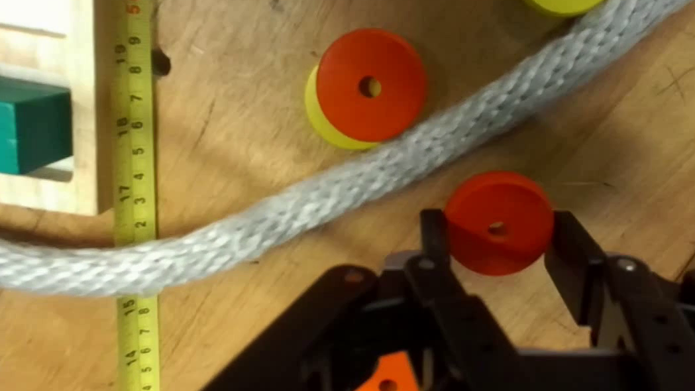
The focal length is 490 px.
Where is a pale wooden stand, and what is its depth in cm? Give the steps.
Position in the image: (61, 58)
Edges: (6, 75), (109, 75)
Apparent size = 109 - 6 = 103 px
Actual size: about 3.7 cm
Depth = focal length * actual size / apparent size = 490 * 3.7 / 103 = 17.6 cm
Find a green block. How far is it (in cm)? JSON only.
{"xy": [26, 107], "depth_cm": 15.1}
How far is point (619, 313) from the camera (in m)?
0.102
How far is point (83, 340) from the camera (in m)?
0.210
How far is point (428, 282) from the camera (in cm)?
11.8
